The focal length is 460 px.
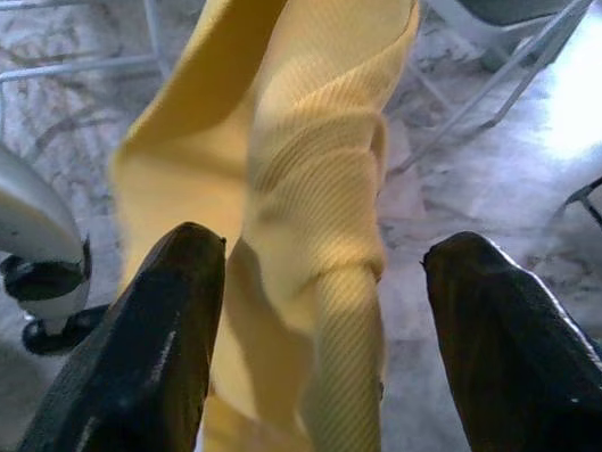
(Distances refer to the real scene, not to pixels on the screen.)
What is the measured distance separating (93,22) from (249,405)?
1338 millimetres

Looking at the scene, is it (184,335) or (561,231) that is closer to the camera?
(184,335)

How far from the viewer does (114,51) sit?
116.1cm

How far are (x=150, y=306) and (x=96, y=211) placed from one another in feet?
3.18

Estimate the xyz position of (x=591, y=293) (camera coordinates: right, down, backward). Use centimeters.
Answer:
(69.9, 16.1, -111.4)

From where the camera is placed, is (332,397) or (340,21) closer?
(332,397)

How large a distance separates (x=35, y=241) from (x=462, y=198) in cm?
98.6

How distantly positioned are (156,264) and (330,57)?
5.3cm

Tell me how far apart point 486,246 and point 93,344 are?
2.63 inches

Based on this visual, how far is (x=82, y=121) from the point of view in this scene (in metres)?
1.04

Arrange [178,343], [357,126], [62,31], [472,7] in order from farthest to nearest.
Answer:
[62,31], [472,7], [357,126], [178,343]

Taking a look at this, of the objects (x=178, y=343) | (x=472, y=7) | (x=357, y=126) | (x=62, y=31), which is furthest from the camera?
(x=62, y=31)

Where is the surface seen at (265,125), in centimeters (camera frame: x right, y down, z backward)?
(-0.7, -2.0, -9.1)

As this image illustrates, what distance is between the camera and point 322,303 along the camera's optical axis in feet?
0.25

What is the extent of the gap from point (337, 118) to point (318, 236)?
2.4 centimetres

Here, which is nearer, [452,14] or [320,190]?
[320,190]

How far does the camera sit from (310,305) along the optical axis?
0.264 feet

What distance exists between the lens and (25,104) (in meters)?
1.03

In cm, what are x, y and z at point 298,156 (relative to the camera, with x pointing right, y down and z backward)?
(0.0, -1.3, -8.6)

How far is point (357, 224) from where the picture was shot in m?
0.08

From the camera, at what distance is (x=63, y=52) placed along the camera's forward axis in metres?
1.12

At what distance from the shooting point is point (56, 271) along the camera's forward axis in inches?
20.08

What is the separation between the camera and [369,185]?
0.09 metres
